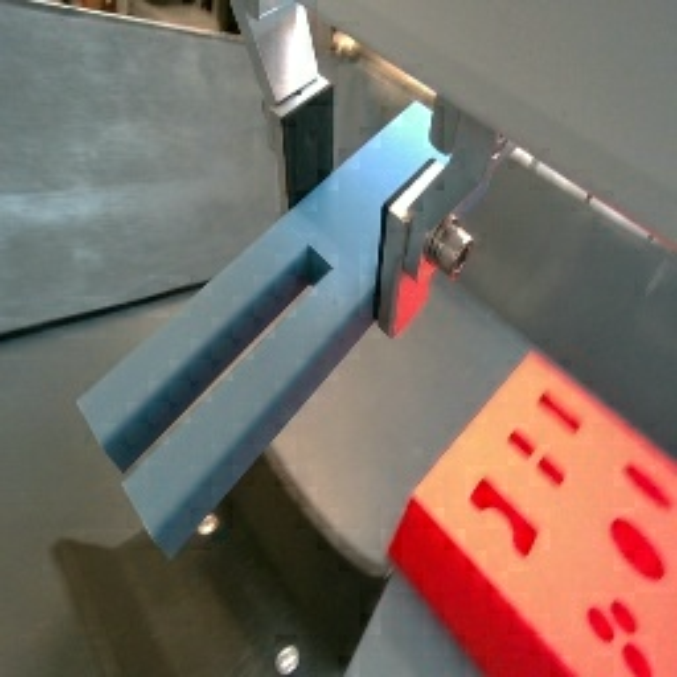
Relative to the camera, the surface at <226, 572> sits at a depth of 24.0 cm.
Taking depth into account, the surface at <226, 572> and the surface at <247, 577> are 1.3 cm apart.
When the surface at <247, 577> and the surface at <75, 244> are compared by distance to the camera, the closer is the surface at <247, 577>.
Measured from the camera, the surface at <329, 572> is 21.5 cm away.
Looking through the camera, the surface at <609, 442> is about 35.5 cm away.
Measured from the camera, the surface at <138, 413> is 10.9 cm away.
